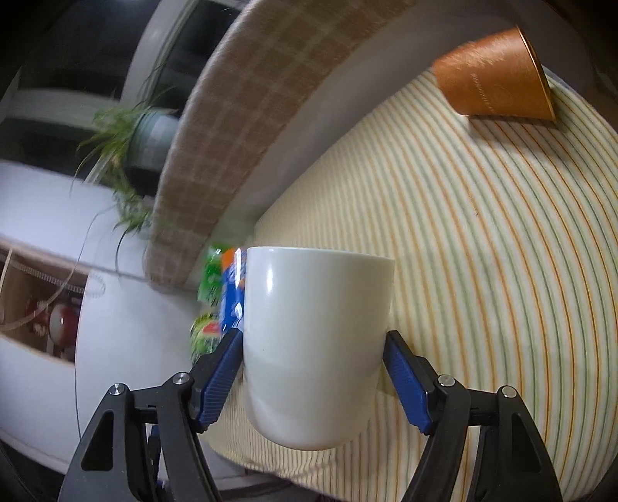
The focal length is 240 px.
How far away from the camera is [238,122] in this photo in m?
0.261

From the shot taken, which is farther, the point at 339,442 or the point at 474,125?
the point at 474,125

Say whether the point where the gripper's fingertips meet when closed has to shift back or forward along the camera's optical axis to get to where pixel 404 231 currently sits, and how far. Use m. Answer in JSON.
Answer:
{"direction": "forward", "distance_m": 0.051}

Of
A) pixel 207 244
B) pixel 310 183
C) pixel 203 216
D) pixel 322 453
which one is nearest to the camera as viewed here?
pixel 322 453

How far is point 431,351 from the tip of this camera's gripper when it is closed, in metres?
0.083

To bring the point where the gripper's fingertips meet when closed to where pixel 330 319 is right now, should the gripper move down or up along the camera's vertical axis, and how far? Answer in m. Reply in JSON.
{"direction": "up", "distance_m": 0.018}

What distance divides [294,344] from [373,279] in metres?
0.039

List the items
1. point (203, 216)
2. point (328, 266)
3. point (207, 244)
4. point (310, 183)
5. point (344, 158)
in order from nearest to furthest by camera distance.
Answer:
point (328, 266) < point (344, 158) < point (310, 183) < point (203, 216) < point (207, 244)

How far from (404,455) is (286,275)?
6.35 inches

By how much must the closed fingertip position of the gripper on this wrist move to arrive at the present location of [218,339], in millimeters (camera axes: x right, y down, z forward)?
(-136, 67, 188)

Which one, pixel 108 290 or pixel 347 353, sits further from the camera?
pixel 108 290

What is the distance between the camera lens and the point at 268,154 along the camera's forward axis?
0.318 m

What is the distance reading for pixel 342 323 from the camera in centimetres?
8.6

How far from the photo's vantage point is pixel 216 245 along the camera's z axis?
435 millimetres

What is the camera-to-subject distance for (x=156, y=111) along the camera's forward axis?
353mm

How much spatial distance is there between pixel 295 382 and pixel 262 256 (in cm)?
5.2

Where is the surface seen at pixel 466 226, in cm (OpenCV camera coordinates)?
(10.7, -2.9, 13.7)

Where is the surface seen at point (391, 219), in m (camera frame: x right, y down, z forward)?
(0.068, -0.041, 0.193)

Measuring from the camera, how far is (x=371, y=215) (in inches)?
8.39

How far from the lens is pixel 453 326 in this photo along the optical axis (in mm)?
132

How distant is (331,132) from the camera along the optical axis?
11.51 inches

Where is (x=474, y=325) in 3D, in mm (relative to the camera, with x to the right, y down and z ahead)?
(102, 36, 120)

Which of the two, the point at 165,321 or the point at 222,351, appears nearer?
the point at 222,351

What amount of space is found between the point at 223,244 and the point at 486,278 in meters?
0.444

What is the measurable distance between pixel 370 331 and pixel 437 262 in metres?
0.093

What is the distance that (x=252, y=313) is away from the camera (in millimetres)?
98

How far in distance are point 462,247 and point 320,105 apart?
244 millimetres
